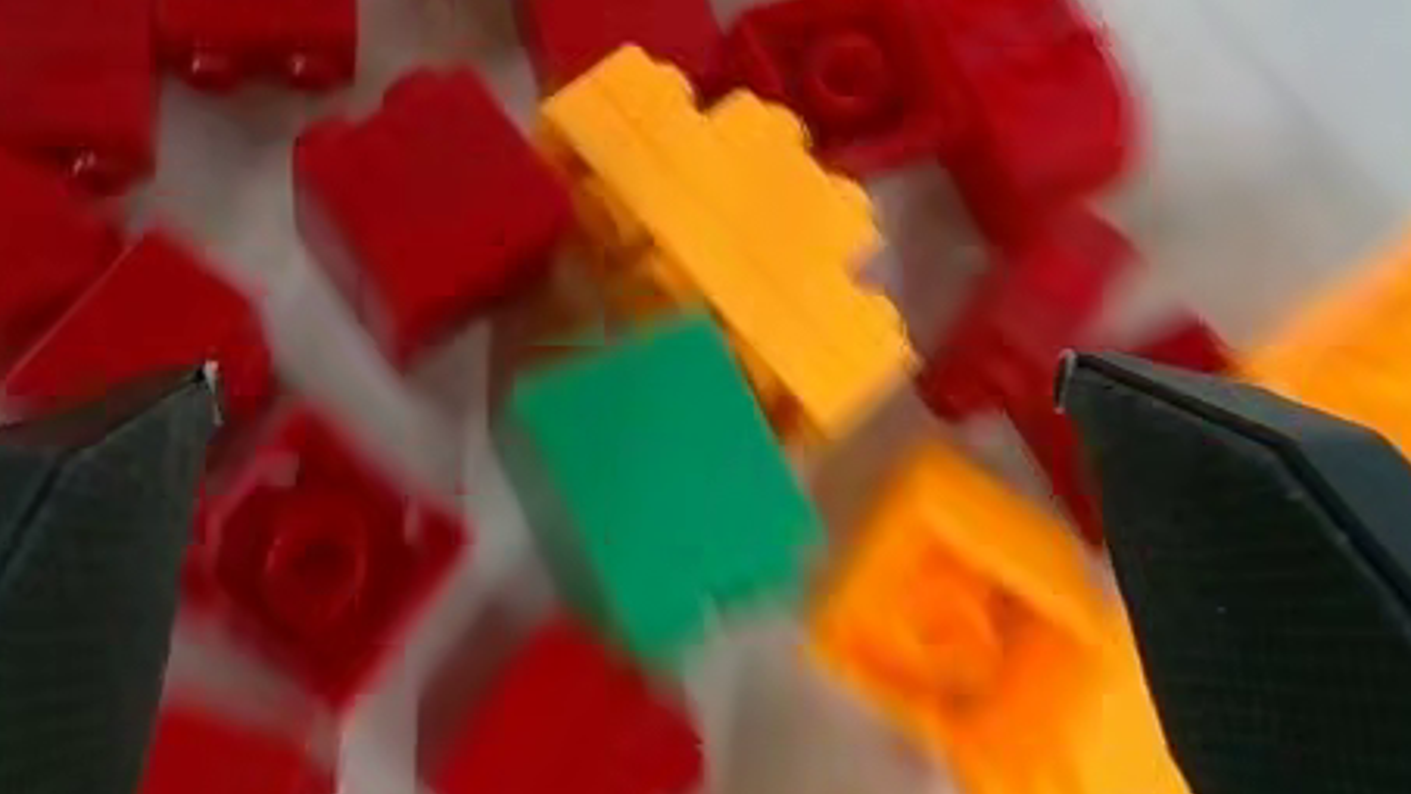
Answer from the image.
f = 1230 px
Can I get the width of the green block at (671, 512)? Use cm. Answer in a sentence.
Edge to edge, the green block at (671, 512) spans 3.3cm.

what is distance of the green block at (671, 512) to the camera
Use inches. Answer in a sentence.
The z-distance from the camera to the green block at (671, 512) is 5.8in.

